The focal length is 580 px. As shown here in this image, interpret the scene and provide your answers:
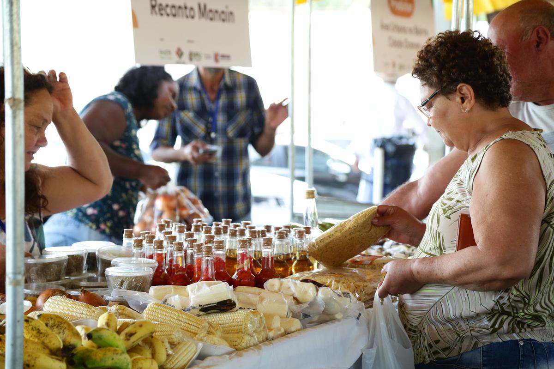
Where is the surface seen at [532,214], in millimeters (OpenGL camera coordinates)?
(643, -76, -1449)

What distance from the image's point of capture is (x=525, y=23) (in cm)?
220

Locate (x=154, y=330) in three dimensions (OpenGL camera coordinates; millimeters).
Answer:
(-273, -326, -1286)

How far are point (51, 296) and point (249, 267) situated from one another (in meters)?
0.58

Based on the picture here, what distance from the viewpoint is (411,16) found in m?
4.77

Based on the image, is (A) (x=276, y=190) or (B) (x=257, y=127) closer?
(B) (x=257, y=127)

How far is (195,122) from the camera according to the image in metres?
4.67

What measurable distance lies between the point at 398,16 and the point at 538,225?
11.4 ft

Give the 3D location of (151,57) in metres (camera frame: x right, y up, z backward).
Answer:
(-0.70, 0.70, -3.20)

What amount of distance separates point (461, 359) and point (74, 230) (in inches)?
97.4

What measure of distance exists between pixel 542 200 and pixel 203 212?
103 inches

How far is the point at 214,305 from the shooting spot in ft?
4.80

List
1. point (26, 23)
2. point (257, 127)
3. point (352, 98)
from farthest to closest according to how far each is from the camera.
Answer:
point (352, 98)
point (26, 23)
point (257, 127)

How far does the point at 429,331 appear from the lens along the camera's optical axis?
174 cm

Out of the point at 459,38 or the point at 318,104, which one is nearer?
the point at 459,38

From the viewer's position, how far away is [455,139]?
1.72 meters

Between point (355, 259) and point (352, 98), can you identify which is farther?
point (352, 98)

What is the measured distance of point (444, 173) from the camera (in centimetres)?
245

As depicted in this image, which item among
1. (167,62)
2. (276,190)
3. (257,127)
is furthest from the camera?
(276,190)

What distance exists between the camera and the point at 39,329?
114 cm

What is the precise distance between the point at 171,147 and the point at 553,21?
3135 millimetres

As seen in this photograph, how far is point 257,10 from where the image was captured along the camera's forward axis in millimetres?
9219

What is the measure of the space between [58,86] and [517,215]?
1795mm
